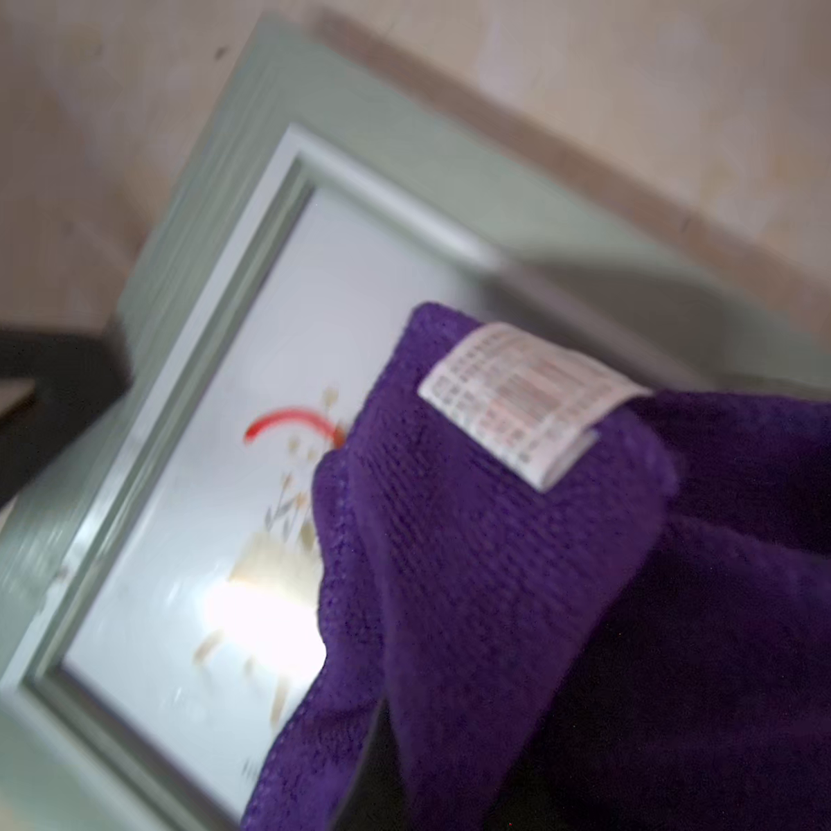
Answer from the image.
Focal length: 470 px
Question: Suppose the white tag at <524, 393> and the red squiggle were aligned directly in front of the lens, one behind the other. Which would be hidden, the red squiggle or the white tag at <524, 393>?
Answer: the red squiggle

Question: If this were one lens of a stereo pair, which would show the larger disparity between left and right images: the red squiggle or the white tag at <524, 393>?
Answer: the white tag

Question: Starting at the red squiggle in the picture, which horizontal direction leads toward the white tag at <524, 393>, left or right?
Answer: right

Question: Suppose a light puff of air blows the white tag at <524, 393> slightly toward the camera's left. Do the white tag at <524, 393> and the red squiggle end up further apart or closer together?
Answer: closer together

